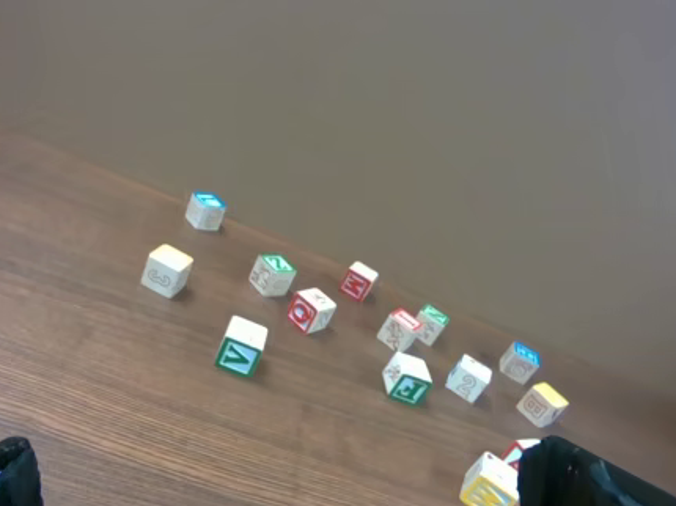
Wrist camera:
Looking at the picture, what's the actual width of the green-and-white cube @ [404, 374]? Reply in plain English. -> The breadth of the green-and-white cube @ [404, 374] is about 4.1 centimetres.
